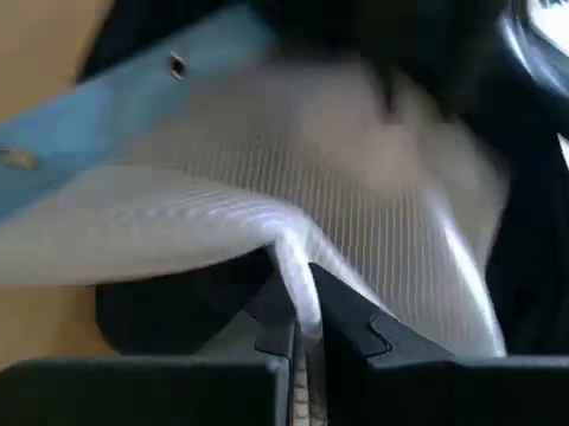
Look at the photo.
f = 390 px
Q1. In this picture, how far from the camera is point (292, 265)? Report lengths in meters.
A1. 0.098 meters

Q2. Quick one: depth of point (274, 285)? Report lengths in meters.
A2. 0.086 meters

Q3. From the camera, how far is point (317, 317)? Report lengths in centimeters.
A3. 7.9 centimeters

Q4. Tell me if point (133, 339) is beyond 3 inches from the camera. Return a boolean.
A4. true

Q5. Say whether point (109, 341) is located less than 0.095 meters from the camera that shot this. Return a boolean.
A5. false

